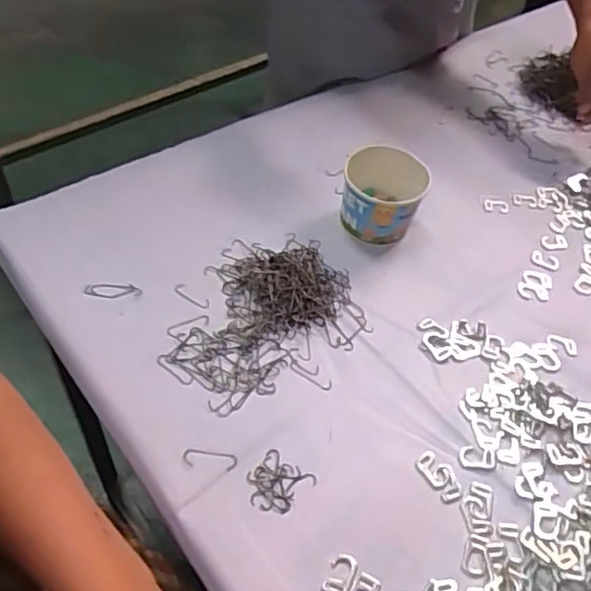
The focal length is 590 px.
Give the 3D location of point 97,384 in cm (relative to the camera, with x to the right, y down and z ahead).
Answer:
(-17.7, 7.9, 53.1)

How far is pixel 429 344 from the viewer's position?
0.593 metres

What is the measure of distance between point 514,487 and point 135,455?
1.060 ft

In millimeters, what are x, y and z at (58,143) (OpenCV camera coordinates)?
(-569, -367, 1430)

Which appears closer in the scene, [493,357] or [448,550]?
[448,550]

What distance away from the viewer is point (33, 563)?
1.168 feet

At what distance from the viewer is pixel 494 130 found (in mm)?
844

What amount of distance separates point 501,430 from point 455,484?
0.072m

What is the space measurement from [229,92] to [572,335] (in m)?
1.232

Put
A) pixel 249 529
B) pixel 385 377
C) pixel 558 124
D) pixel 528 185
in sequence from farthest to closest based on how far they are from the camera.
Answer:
1. pixel 558 124
2. pixel 528 185
3. pixel 385 377
4. pixel 249 529

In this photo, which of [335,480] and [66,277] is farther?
[66,277]

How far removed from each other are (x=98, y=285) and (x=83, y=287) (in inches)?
0.55

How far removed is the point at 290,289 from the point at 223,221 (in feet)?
0.469

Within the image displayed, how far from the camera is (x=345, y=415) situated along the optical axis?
21.10 inches

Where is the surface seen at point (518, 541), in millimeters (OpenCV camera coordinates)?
(179, 198, 479)

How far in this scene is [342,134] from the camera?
787mm

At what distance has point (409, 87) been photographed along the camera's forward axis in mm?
881

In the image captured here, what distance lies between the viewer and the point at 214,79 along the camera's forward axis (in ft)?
5.135

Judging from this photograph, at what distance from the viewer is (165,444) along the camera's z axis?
0.498 meters

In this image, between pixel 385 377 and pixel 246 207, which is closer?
pixel 385 377

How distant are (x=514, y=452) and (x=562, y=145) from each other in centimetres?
49.9

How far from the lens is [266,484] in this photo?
490 millimetres

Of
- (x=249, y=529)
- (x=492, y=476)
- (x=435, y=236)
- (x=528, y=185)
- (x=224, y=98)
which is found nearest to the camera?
(x=249, y=529)
